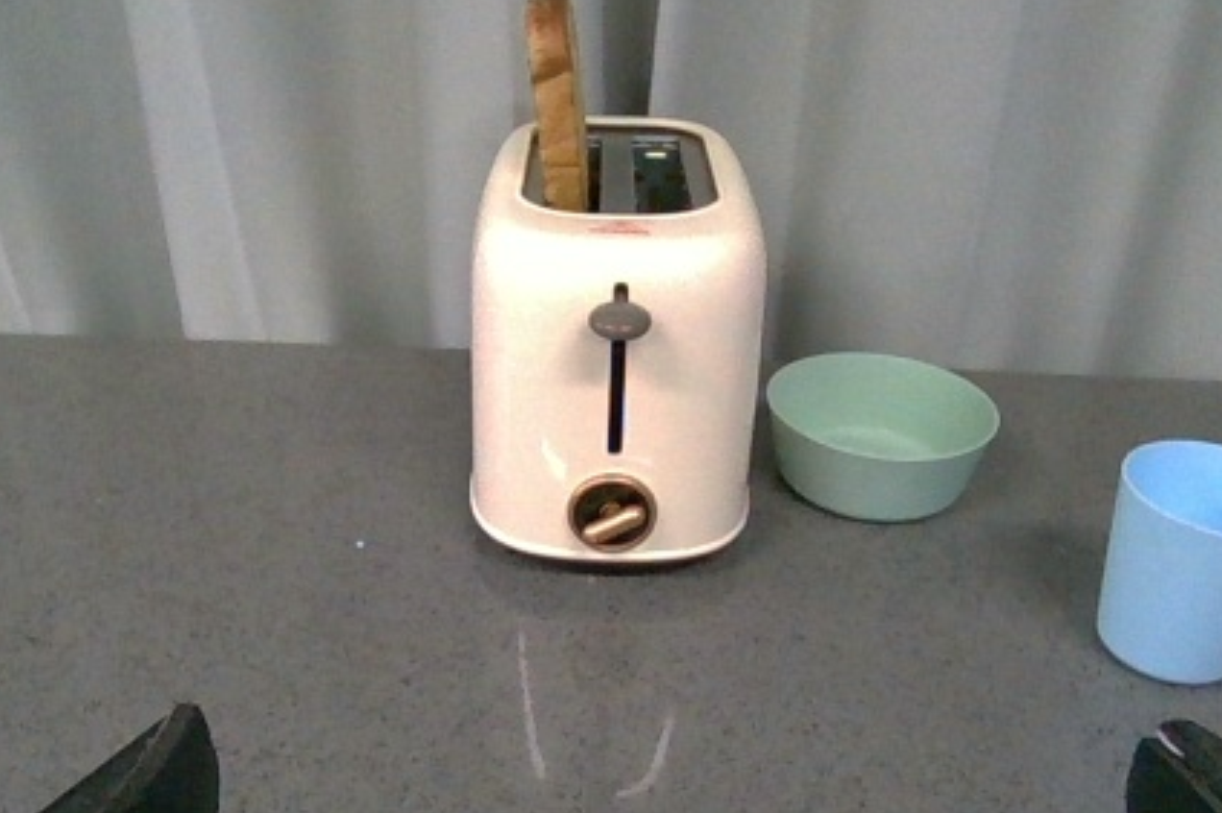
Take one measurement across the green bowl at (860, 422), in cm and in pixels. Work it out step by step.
Physical size ≈ 11.8 cm
Opposite edges: (773, 436), (992, 436)
Size in the image = 992 − 773 = 219 px
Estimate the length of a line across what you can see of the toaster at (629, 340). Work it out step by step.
Physical size ≈ 12.2 cm
Opposite edges: (474, 337), (759, 344)
Size in the image = √((759 − 474)² + (344 − 337)²) = 285 px
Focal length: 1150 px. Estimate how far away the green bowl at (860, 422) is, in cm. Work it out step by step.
Depth = focal length × physical size / size in the image = 1150 × 11.8 / 219 = 62.0 cm
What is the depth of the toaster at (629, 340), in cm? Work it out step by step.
Depth = focal length × physical size / size in the image = 1150 × 12.2 / 285 = 49.2 cm
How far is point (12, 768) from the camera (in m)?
0.434
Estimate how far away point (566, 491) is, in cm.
50.8
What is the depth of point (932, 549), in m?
0.573
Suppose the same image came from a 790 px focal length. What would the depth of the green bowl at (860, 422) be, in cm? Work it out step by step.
Depth = focal length × physical size / size in the image = 790 × 11.8 / 219 = 42.6 cm
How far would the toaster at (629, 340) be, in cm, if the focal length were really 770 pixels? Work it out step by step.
Depth = focal length × physical size / size in the image = 770 × 12.2 / 285 = 33.0 cm
